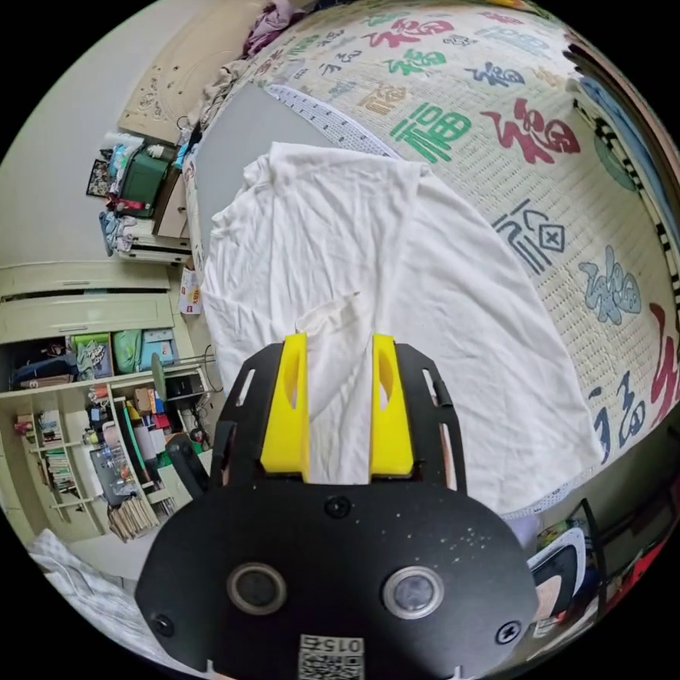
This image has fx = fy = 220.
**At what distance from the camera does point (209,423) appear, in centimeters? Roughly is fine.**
183 centimeters.

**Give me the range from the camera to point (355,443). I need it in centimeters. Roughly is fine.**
27 centimeters.

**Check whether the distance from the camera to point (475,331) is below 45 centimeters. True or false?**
True.

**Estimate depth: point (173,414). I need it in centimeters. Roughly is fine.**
173 centimeters.

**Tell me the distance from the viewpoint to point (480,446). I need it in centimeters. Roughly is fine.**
19 centimeters.

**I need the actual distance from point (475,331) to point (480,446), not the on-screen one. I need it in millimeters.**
126 millimeters.

